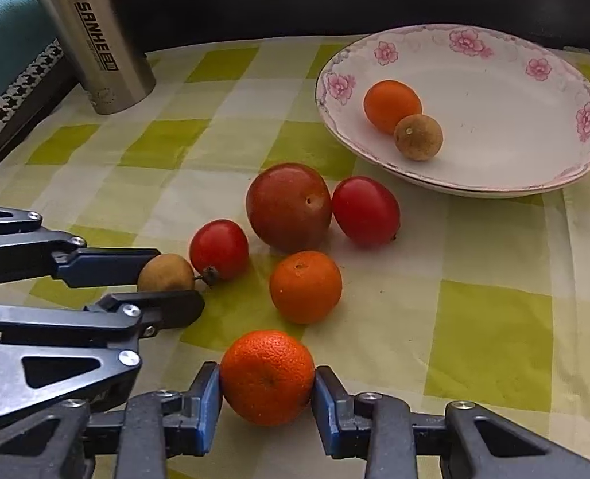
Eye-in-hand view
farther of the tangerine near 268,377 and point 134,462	tangerine near 268,377
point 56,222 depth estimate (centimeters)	26.5
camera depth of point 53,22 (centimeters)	28.5
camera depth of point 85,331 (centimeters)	13.0
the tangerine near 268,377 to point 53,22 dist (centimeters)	33.8
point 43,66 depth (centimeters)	38.3
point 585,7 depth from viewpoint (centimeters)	26.5
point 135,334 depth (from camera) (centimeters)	14.8
